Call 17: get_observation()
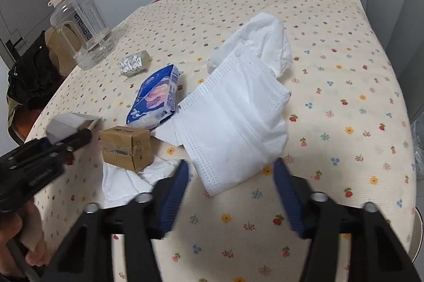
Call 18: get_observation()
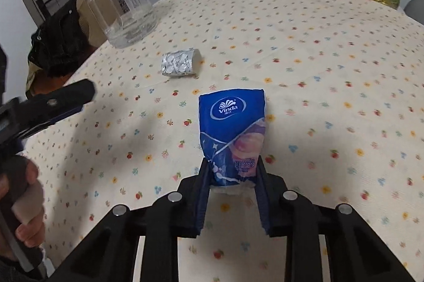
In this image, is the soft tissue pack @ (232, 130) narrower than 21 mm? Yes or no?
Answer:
No
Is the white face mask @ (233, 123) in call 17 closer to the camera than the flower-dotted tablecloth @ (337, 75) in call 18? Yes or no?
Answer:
Yes
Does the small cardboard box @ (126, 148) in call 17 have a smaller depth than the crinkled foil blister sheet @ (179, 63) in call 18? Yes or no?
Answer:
Yes
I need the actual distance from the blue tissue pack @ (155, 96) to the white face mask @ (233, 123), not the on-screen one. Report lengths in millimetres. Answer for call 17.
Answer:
Around 79 mm
